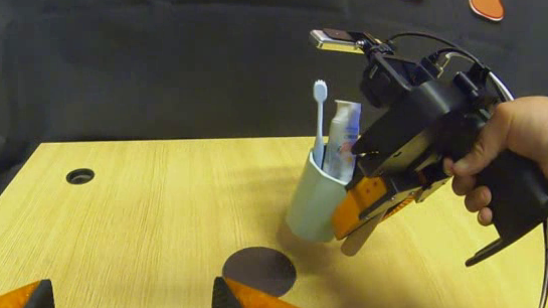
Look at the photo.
| the point at column 124, row 106 distance from lens (centimetres) | 59.7 |
| the point at column 249, row 148-the point at column 370, row 257 closer to camera | point at column 370, row 257 |
| Distance (the point at column 262, row 28, the point at column 249, row 148) (centimetres) | 28.2 |
| the point at column 76, row 131 observed depth (centimetres) | 59.3 |
| 3D distance between the point at column 370, row 257 and the point at column 124, row 106 (centimetres) | 56.0 |
| Euclidean the point at column 44, row 241–the point at column 173, row 12 (centimetres) | 50.0 |
| range to the point at column 173, row 12 (centimetres) | 52.2 |
